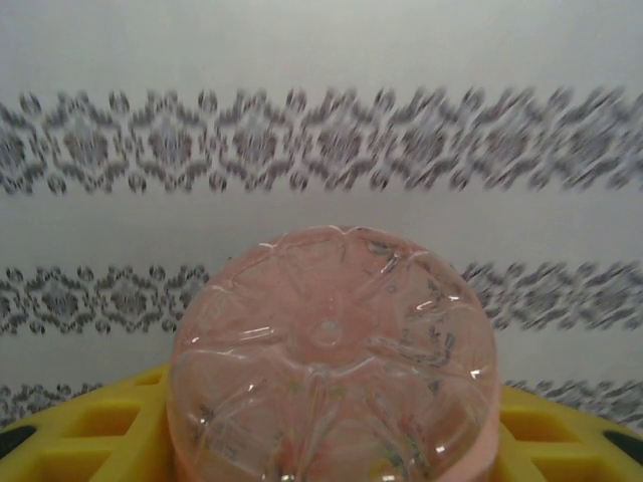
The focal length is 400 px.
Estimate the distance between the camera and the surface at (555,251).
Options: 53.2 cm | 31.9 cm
31.9 cm
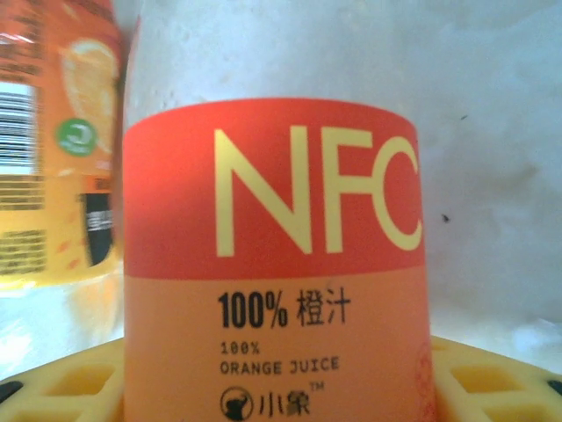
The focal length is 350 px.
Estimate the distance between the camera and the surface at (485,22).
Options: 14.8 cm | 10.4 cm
10.4 cm
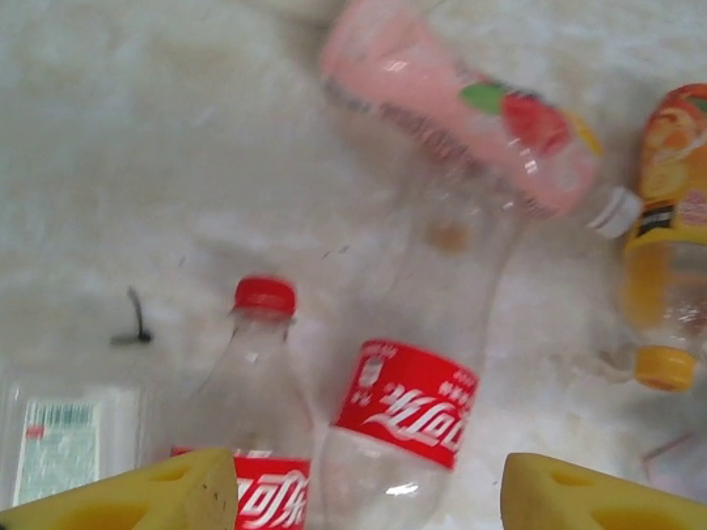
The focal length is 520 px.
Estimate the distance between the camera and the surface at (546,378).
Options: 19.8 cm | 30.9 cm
30.9 cm
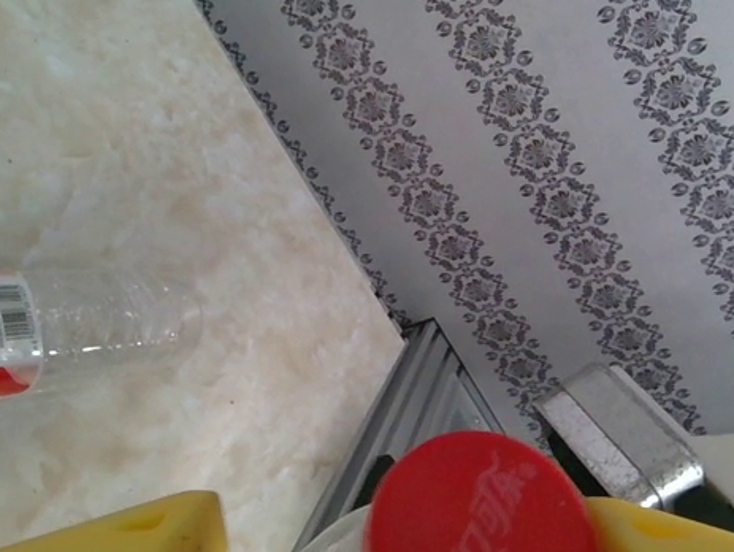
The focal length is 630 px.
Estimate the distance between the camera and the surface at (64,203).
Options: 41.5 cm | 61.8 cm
41.5 cm
